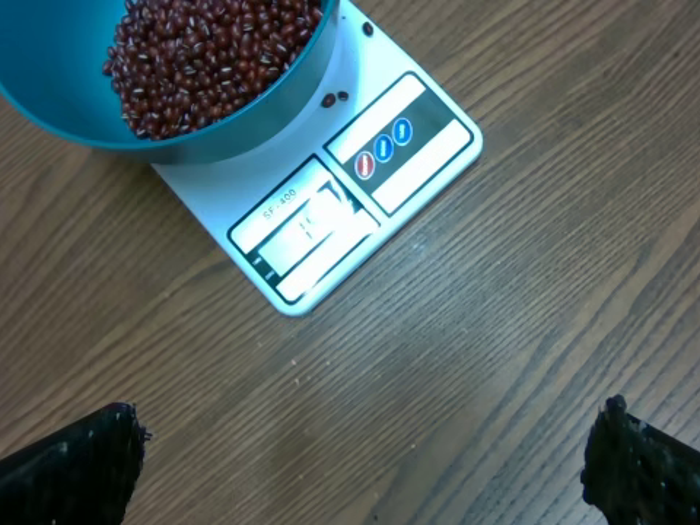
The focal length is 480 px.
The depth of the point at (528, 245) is 264 mm.
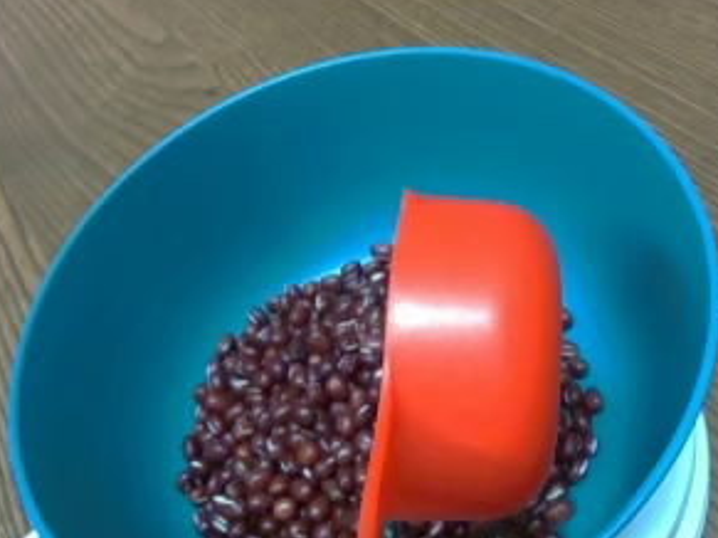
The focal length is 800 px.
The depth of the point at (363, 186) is 261 mm.
